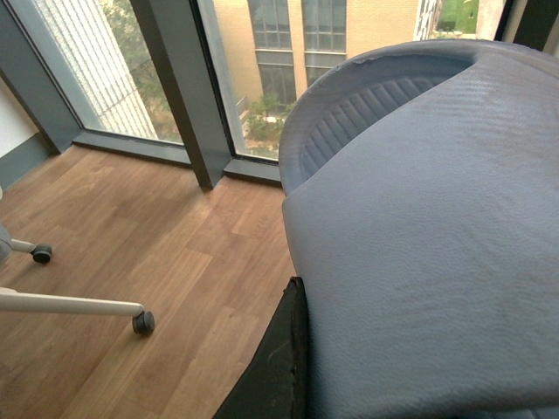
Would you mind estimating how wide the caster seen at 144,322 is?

Edge to edge, the caster seen at 144,322 spans 5.3 centimeters.

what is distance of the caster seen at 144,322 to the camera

The photo places the caster seen at 144,322 at a depth of 84.4 centimeters.

